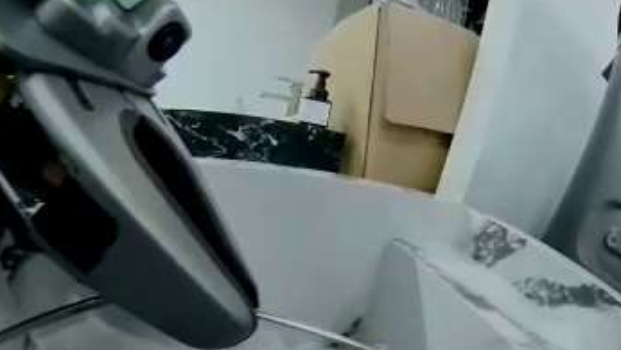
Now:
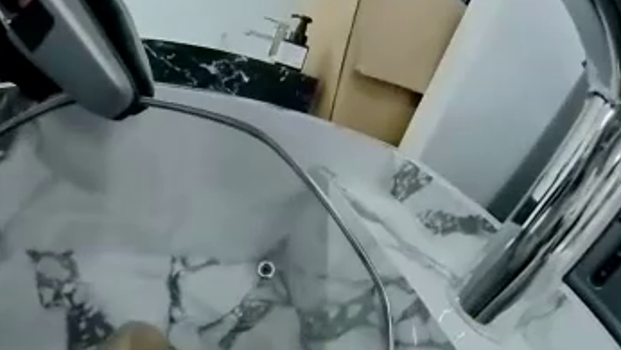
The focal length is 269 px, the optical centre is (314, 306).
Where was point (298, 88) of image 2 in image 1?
[327, 146]
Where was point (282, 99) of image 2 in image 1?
[316, 160]
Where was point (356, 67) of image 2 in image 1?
[384, 116]
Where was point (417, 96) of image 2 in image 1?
[447, 136]
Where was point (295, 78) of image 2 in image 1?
[323, 135]
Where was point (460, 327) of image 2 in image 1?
out of view
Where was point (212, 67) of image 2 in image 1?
[239, 133]
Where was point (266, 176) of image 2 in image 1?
[338, 257]
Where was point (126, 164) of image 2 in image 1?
hidden
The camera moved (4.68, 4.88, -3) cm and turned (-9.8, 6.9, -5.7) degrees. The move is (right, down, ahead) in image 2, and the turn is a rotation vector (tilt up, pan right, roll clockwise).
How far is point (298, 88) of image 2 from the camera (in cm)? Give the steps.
In image 1: (327, 146)
Lens distortion: too large to triangulate
Depth by eye ≈ 55.5 cm
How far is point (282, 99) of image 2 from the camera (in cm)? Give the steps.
In image 1: (316, 160)
Lens distortion: too large to triangulate
Depth by eye ≈ 56.6 cm
